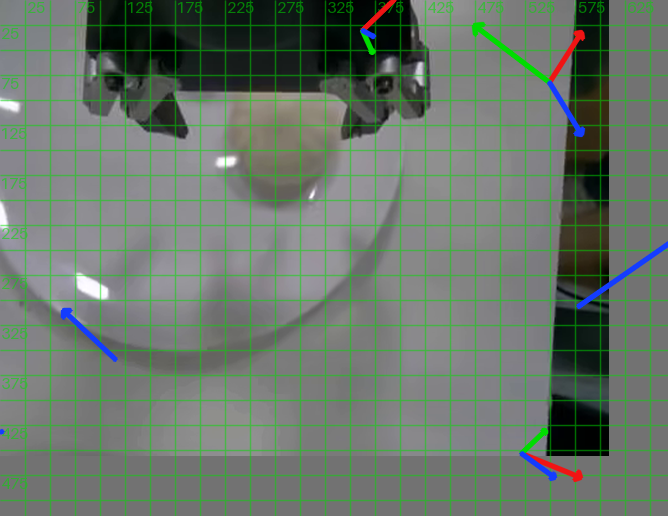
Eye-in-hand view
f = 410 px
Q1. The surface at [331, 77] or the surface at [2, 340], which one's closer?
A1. The surface at [331, 77].

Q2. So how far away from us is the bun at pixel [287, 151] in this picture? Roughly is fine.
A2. About 31 cm.

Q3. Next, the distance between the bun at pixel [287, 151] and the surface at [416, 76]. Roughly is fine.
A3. About 16 cm.

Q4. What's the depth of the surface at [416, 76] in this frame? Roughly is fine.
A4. About 16 cm.

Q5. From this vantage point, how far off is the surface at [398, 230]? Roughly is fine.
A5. About 31 cm.

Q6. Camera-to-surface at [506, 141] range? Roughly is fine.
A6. About 32 cm.

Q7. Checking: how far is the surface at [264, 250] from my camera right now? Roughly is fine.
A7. About 30 cm.

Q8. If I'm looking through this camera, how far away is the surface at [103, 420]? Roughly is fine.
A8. About 29 cm.

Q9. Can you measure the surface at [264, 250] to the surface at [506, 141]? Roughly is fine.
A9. About 20 cm.

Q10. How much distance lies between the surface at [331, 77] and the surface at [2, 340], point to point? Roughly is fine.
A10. About 32 cm.

